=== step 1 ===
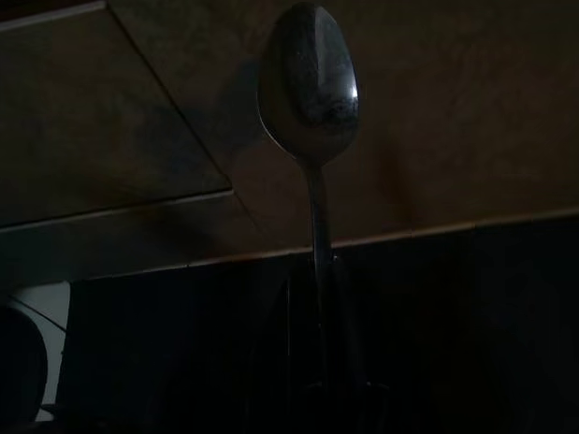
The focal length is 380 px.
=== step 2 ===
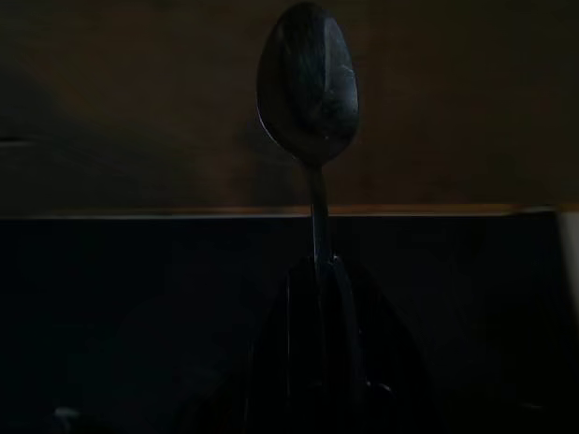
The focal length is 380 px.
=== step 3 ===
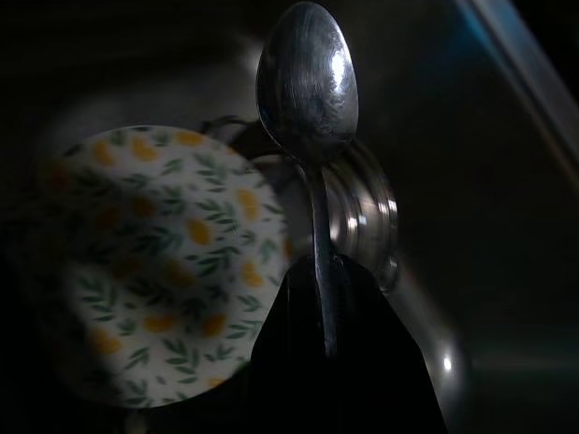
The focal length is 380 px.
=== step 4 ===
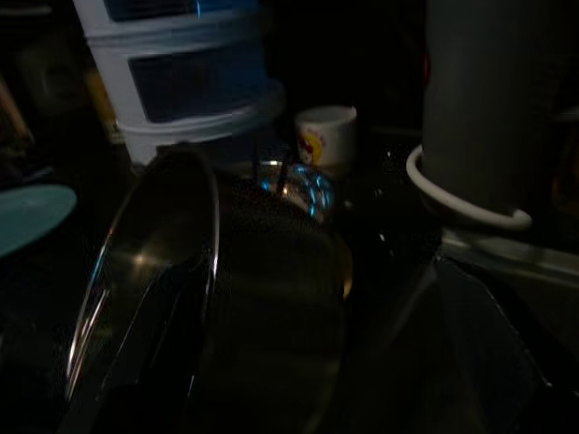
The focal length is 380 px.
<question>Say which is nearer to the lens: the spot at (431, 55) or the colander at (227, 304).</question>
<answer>The colander at (227, 304)</answer>
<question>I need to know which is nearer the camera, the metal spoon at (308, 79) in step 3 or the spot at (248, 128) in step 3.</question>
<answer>The metal spoon at (308, 79) in step 3</answer>
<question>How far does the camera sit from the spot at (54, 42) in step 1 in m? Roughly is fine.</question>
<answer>About 0.26 m</answer>
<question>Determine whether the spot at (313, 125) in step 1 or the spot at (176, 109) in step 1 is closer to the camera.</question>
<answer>The spot at (313, 125) in step 1</answer>
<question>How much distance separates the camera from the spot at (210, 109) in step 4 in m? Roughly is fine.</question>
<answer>About 0.45 m</answer>
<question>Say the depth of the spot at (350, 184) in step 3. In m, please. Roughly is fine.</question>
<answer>About 0.33 m</answer>
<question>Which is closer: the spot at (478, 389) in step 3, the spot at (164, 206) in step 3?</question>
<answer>The spot at (164, 206) in step 3</answer>
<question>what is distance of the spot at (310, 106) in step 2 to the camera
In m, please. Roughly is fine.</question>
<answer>About 0.13 m</answer>
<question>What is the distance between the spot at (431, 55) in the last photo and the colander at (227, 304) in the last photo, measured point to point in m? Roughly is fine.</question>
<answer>About 0.32 m</answer>
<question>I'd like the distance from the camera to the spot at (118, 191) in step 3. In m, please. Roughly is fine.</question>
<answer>About 0.26 m</answer>
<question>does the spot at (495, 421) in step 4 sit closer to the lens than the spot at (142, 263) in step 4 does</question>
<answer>Yes</answer>
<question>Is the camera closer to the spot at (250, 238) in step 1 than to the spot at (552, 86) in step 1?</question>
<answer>No</answer>
